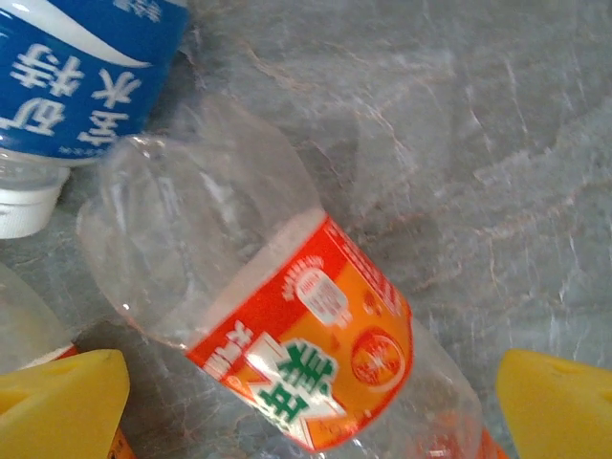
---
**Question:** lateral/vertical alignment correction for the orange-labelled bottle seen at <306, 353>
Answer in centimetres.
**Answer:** left 0.1 cm, then up 0.8 cm

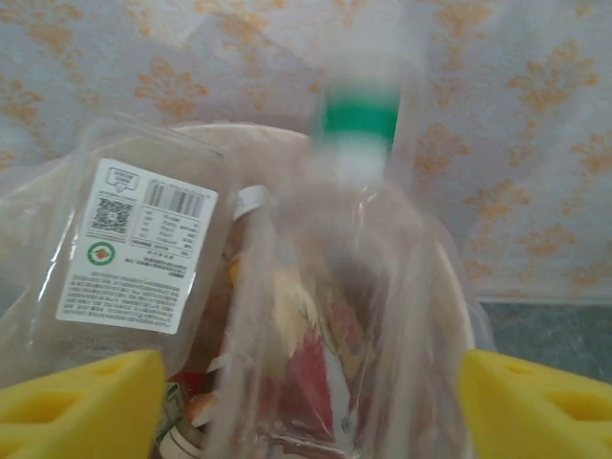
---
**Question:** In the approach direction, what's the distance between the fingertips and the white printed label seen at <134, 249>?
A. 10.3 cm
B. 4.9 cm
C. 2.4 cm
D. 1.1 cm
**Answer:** A. 10.3 cm

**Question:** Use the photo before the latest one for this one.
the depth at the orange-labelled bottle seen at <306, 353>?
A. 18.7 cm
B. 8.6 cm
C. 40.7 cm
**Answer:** B. 8.6 cm

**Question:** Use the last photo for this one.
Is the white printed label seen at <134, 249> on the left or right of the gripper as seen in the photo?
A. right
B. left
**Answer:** B. left

